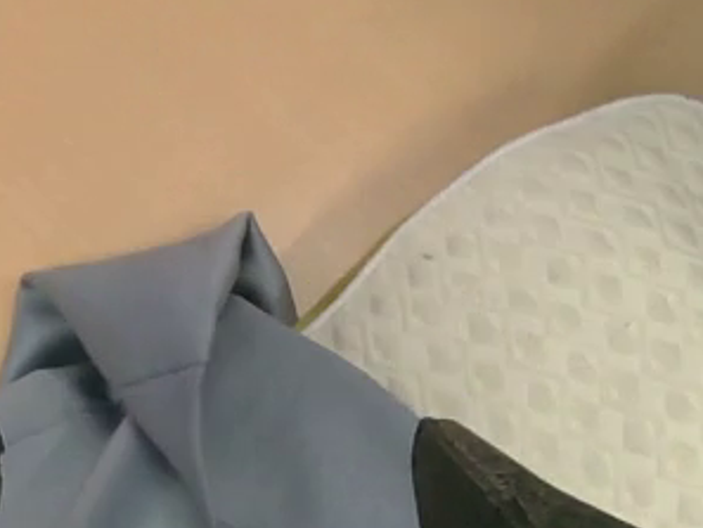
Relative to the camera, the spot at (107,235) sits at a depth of 12.8in.
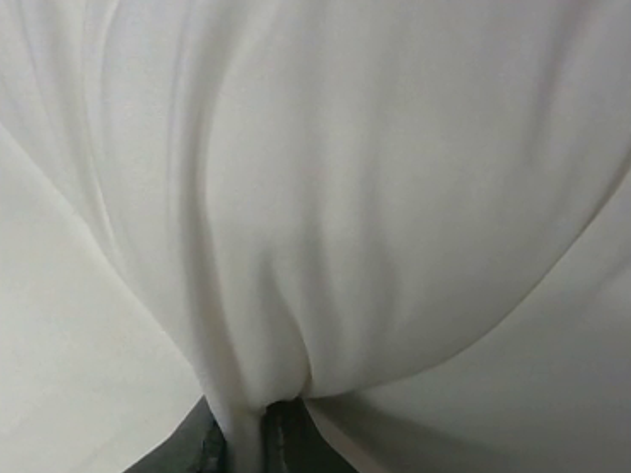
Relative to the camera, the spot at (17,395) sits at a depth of 6.5in.
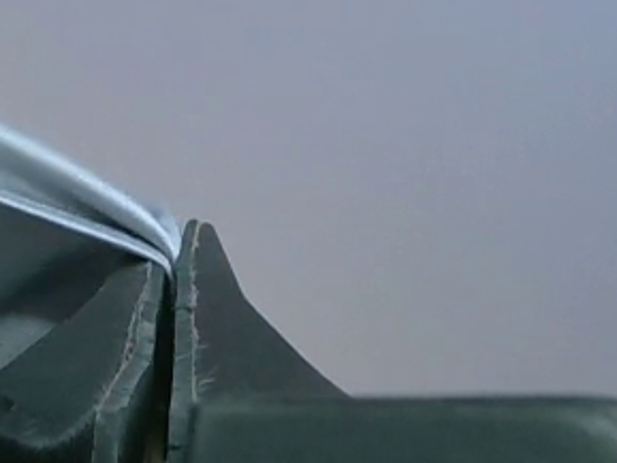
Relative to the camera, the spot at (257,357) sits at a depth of 3.5in.
